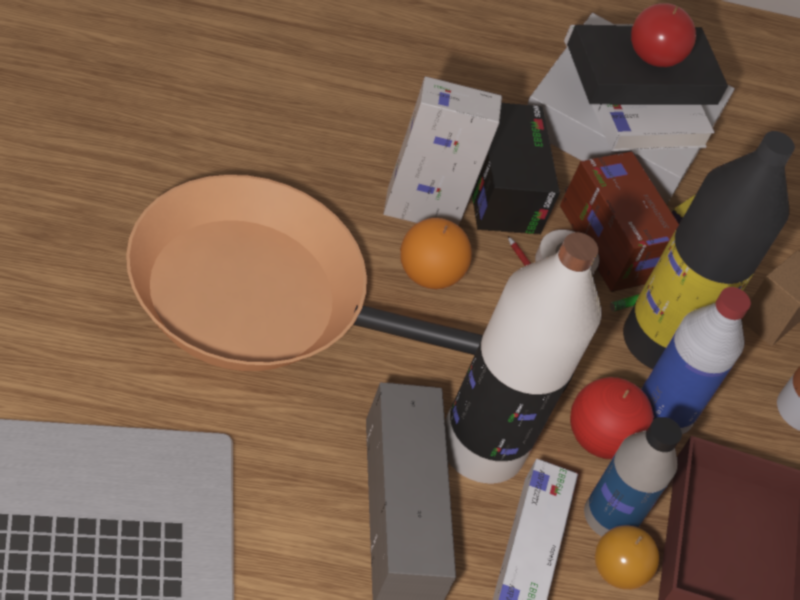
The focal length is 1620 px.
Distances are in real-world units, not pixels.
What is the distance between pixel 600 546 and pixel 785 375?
0.36 meters

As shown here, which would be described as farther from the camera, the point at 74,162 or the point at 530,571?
the point at 74,162

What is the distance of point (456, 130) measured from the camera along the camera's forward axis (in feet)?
5.37

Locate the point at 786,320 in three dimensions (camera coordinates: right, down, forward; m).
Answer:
(0.412, 0.022, 1.723)

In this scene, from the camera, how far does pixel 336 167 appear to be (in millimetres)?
1774

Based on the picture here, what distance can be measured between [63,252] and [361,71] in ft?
1.46

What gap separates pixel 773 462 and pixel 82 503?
0.68 m

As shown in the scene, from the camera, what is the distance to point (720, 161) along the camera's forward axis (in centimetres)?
192.1

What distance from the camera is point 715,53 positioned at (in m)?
2.04

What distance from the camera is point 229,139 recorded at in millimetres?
1763

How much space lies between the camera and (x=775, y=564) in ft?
5.18

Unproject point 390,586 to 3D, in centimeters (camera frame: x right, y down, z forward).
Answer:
(-0.8, 25.2, 142.4)

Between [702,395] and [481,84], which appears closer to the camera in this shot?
[702,395]

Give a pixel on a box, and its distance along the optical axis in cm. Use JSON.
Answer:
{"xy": [409, 494], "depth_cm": 145.7}

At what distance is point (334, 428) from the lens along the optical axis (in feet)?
5.13

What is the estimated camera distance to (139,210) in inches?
65.89

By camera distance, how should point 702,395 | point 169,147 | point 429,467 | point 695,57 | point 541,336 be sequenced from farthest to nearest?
1. point 695,57
2. point 169,147
3. point 702,395
4. point 429,467
5. point 541,336

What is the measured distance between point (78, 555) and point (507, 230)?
61.5 cm
